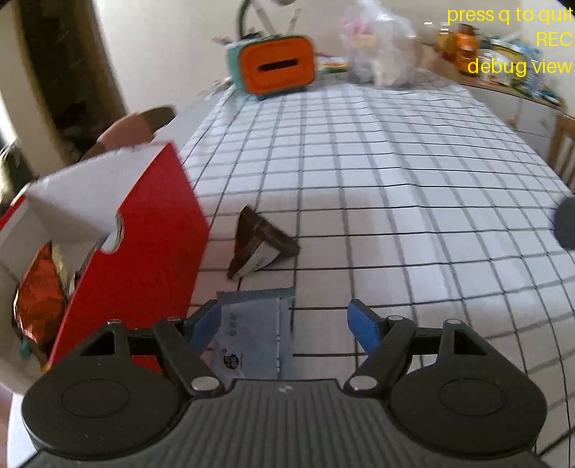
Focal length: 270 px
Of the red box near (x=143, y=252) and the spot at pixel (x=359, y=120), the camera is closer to the red box near (x=143, y=252).
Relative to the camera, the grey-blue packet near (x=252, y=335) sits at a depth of 17.7 cm.
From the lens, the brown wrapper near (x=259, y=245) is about 21.8 cm away.
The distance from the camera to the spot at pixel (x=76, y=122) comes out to 218.6 cm.
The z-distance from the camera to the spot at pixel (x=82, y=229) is 28.3 cm.
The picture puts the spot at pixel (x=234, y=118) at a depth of 50.5 cm.
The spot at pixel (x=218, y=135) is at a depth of 45.4 cm.
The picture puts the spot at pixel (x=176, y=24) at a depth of 71.9 cm.
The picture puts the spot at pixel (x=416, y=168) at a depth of 31.1 cm.
